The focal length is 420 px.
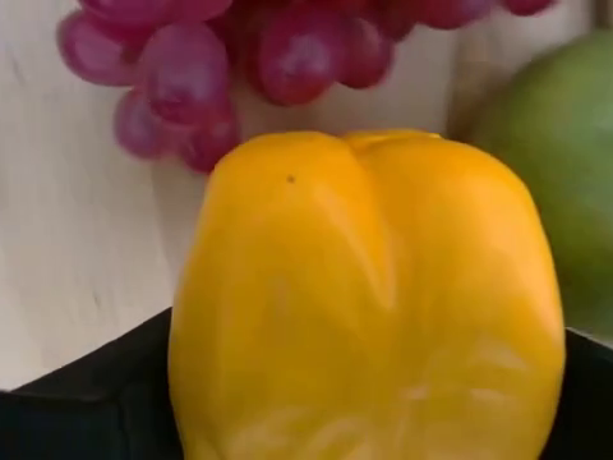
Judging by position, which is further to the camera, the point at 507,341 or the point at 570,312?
the point at 570,312

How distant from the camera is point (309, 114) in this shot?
4.76 inches

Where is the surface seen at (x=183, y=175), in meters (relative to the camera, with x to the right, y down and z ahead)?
(-0.036, -0.016, 0.120)

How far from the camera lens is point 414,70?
0.399ft

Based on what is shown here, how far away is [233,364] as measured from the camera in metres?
0.060

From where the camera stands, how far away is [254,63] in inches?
3.09

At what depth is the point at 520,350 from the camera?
2.39 inches

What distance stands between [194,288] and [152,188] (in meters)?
0.067

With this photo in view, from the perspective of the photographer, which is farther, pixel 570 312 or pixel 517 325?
pixel 570 312

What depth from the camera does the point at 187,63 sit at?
0.069 meters

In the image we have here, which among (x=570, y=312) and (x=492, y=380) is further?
(x=570, y=312)

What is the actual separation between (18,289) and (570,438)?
14.3cm

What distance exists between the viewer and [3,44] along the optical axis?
3.92 inches

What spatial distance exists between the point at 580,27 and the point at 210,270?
135 millimetres

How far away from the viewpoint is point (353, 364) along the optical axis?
5.9 cm

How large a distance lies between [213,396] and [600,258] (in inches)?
2.87

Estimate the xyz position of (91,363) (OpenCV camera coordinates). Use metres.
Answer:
(-0.034, 0.021, 0.065)
